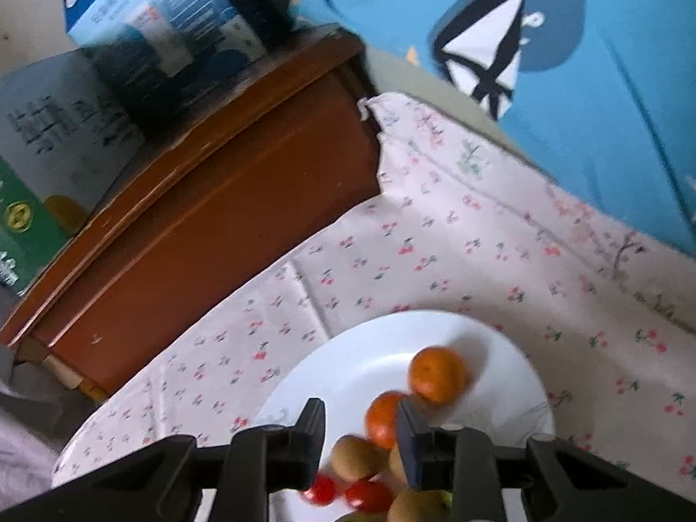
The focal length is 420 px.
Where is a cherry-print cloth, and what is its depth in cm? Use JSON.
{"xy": [675, 375], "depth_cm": 16.4}
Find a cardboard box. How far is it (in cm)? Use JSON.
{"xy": [22, 154], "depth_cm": 29.2}
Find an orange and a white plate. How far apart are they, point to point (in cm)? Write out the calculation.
Orange: pixel (439, 375), depth ~ 22.7 cm
White plate: pixel (366, 362), depth ~ 28.8 cm
Difference across the image ~ 3.8 cm
Depth difference = 28.8 - 22.7 = 6.1 cm
Distance = sqrt(difference across the image**2 + depth difference**2) = sqrt(3.8**2 + 6.1**2) = 7.2 cm
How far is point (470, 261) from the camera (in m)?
0.305
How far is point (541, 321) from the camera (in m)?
0.244
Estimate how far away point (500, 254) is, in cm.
28.1
